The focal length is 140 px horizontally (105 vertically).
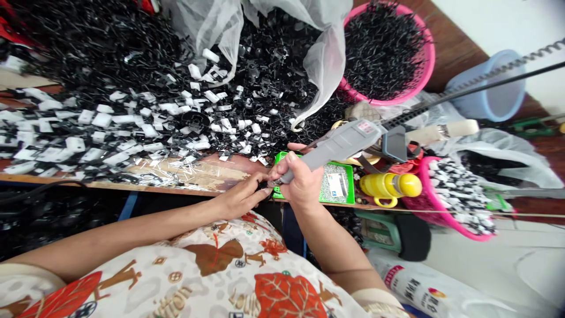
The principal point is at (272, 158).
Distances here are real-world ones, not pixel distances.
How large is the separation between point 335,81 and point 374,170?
297 millimetres

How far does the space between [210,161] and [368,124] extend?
309 mm

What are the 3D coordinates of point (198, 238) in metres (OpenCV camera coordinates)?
(-0.110, 0.159, 0.207)

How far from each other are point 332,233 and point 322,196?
16.9cm

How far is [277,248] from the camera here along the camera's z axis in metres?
0.200

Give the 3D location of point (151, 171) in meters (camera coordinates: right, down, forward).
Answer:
(-0.240, 0.034, 0.277)

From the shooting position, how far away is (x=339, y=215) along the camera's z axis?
0.859 meters

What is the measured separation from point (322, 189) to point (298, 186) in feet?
0.795

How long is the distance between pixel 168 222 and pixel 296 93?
1.558 feet

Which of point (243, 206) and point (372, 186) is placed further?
point (372, 186)

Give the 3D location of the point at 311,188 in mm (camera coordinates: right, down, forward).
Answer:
(55, 56, 194)

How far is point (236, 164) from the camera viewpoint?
1.131 ft

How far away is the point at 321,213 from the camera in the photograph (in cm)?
22.5

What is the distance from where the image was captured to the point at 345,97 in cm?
41.6

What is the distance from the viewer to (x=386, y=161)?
42.6 centimetres

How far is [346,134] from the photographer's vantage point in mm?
168

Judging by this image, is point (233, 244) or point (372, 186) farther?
point (372, 186)

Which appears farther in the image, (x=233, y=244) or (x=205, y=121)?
(x=205, y=121)

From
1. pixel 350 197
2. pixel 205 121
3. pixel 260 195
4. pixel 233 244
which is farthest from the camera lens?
pixel 350 197

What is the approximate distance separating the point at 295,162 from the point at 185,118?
24.5 cm

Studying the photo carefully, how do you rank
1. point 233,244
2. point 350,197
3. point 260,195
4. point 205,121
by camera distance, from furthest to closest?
1. point 350,197
2. point 205,121
3. point 260,195
4. point 233,244

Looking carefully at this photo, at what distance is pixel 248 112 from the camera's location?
350mm

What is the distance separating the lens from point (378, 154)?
1.222ft
